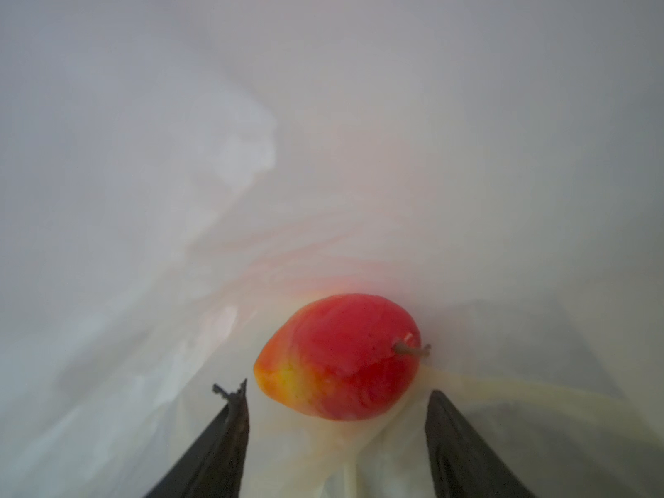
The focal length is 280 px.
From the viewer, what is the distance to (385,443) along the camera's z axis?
0.122 metres

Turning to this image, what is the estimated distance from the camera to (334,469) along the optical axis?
0.431 ft

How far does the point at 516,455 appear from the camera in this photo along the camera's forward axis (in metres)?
0.086

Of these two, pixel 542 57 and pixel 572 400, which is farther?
pixel 542 57

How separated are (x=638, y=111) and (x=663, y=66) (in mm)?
15

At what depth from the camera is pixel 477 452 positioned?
0.220 feet

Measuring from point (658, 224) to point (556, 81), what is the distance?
7.0 centimetres

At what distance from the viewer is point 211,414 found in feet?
0.642

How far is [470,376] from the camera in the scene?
0.104 metres

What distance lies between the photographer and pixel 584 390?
7.9cm

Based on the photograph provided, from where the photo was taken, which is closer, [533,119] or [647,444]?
[647,444]

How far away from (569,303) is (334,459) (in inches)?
4.57

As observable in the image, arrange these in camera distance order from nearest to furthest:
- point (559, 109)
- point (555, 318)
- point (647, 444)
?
1. point (647, 444)
2. point (555, 318)
3. point (559, 109)

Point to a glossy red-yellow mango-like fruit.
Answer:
(338, 357)

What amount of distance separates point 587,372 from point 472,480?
0.047 m

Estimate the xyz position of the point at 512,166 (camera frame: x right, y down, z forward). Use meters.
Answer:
(0.077, -0.033, 0.117)

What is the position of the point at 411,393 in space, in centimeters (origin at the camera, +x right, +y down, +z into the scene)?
(3.5, 5.8, 12.0)

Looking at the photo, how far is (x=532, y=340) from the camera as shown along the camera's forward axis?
92mm
